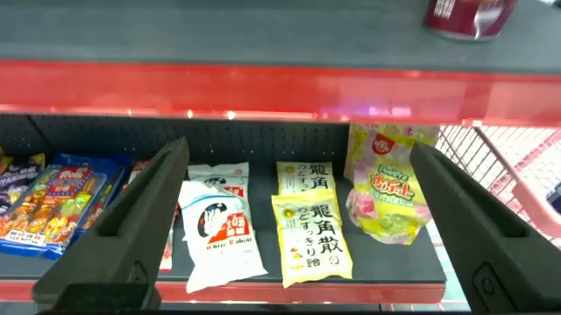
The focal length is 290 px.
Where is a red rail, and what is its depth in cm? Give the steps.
Pixel: (280, 92)
Opposite edges: (279, 120), (281, 67)
Size in the image = sqrt((281 - 279)^2 + (120 - 67)^2) = 53 px
True size ≈ 3.8 cm
Depth = focal length * true size / size in the image = 290 * 3.8 / 53 = 20.8 cm
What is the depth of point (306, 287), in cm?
49.1
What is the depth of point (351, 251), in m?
0.535
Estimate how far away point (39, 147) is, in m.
0.674
